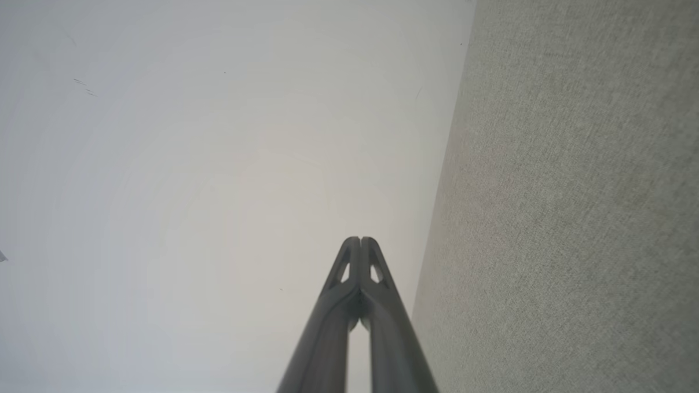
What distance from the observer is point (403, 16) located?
46.1 centimetres

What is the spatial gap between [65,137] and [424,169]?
0.657 meters

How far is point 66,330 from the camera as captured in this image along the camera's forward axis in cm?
65.8

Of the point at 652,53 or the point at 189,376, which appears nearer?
the point at 652,53

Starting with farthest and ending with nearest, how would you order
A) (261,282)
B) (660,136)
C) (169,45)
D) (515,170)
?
(261,282), (169,45), (515,170), (660,136)

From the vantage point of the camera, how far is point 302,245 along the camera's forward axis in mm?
612

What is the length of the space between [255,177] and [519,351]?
48.4 centimetres

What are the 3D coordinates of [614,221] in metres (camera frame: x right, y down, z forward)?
(0.130, 0.012, 0.133)

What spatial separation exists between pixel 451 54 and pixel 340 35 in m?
0.193

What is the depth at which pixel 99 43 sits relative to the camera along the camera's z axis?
0.443 metres

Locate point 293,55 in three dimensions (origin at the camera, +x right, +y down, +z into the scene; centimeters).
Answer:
(-9.2, -23.3, 47.1)

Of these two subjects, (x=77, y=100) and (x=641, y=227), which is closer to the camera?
(x=641, y=227)

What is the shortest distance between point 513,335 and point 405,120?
1.284ft

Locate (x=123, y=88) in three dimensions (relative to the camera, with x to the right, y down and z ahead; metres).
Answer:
(-0.379, -0.181, 0.473)

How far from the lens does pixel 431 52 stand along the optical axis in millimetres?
483

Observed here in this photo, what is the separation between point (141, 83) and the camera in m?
0.472

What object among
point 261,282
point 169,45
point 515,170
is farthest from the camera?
point 261,282

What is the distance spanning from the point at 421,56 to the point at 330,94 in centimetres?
17.0

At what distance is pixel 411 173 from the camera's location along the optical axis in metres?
0.555

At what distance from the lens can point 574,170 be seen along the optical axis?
15.7 cm

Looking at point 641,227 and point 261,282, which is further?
point 261,282

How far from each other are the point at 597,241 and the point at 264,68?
49.2 cm

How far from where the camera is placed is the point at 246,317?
691mm
